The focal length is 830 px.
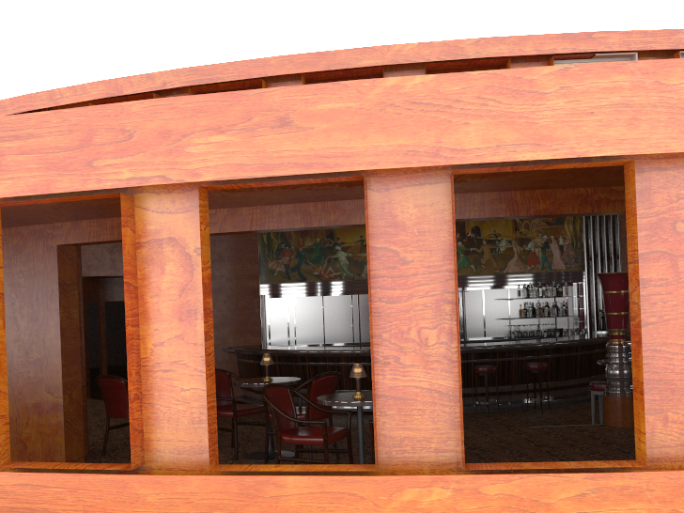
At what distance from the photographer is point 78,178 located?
14.0 ft

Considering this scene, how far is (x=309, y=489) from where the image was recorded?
3.99 metres

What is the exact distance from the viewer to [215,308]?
51.4 feet

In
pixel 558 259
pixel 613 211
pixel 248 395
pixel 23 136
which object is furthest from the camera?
pixel 558 259

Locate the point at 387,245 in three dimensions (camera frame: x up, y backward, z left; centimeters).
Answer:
(5, -422, -23)

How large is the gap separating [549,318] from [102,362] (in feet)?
28.8

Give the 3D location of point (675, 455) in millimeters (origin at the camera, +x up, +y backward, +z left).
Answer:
(-968, -4112, -1616)

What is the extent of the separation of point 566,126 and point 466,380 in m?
9.65

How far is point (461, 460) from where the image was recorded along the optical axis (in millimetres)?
4141

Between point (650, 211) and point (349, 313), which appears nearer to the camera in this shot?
point (650, 211)

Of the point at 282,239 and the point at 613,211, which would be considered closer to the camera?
the point at 613,211

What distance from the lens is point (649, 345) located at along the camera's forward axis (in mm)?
4139

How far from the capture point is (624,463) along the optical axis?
403 centimetres

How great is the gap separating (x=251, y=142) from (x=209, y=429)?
1456 millimetres

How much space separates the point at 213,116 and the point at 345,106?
657 millimetres

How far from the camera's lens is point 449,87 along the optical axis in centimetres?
402

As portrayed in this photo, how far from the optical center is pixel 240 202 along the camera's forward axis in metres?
6.56

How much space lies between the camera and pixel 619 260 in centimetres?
1612

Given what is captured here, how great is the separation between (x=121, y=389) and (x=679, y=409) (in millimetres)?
5320

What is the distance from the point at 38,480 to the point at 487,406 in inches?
363

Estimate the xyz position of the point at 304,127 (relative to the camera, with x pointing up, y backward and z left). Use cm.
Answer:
(63, -408, 18)

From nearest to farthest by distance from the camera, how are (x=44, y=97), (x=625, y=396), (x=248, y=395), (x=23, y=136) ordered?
(x=23, y=136), (x=44, y=97), (x=625, y=396), (x=248, y=395)
